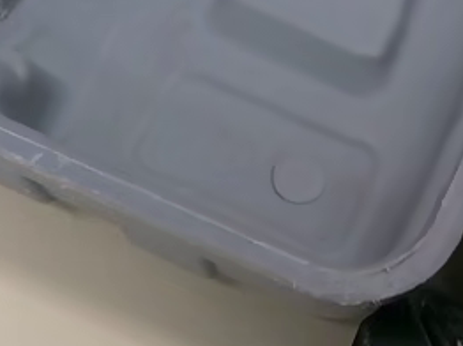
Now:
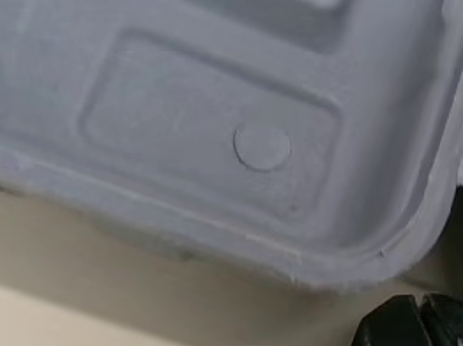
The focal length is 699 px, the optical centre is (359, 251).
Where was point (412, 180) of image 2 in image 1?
moved
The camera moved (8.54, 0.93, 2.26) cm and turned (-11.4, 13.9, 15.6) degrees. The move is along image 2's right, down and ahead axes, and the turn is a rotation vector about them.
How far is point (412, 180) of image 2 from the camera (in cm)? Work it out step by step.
In image 1: it moved, so can't triangulate
Depth ≈ 9.0 cm
